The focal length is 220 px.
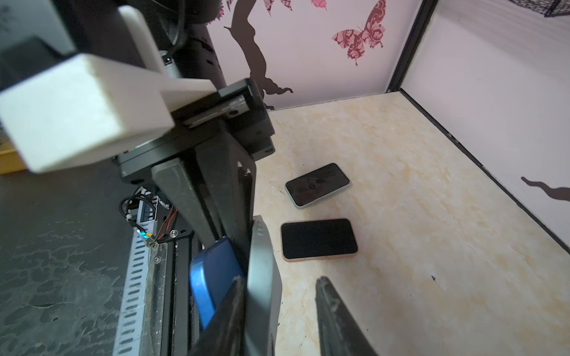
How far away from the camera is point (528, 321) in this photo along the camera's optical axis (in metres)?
0.380

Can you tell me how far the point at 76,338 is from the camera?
0.337 metres

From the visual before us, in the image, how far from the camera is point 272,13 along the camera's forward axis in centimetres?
55.2

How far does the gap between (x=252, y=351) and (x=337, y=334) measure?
1.41 inches

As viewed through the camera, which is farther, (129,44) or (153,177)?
(153,177)

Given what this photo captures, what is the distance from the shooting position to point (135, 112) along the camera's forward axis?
6.1 cm

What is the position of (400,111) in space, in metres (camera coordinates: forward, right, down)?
(0.712, 0.380, -0.208)

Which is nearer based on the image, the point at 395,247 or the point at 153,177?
the point at 153,177

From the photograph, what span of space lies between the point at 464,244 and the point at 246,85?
1.755 ft

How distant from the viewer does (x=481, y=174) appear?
563mm

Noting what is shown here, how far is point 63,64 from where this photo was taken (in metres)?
0.051

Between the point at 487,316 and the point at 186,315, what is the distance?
0.501m

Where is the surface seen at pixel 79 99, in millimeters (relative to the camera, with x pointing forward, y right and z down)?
(53, -53, -19)

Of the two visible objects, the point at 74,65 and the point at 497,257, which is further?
the point at 497,257

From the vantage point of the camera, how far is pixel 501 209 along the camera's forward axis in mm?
503

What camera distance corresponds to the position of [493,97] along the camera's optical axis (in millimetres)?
549

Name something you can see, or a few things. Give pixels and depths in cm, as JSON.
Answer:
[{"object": "pink case", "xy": [320, 238], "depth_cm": 43.7}, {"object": "pale green case", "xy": [317, 185], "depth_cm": 51.4}]

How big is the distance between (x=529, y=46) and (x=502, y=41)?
0.056 metres
